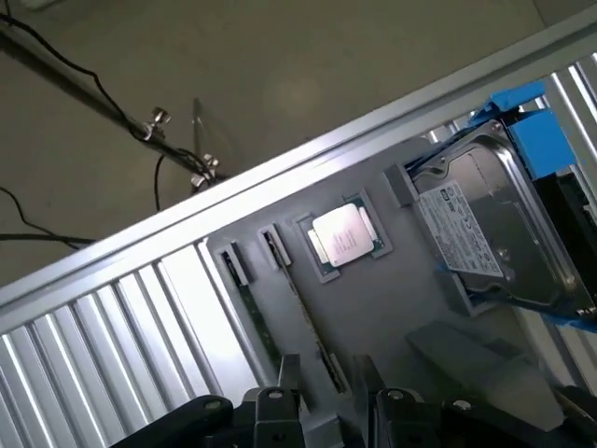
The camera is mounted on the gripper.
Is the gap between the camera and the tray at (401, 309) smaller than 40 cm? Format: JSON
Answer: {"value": true}
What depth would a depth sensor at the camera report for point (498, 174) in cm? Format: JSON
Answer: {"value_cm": 17.3}
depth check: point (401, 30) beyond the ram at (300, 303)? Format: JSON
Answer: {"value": true}
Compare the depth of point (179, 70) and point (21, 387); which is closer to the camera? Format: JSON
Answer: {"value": "point (21, 387)"}
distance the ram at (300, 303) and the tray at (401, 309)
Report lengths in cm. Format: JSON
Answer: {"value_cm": 8.3}
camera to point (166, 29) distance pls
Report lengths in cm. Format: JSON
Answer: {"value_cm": 118.8}
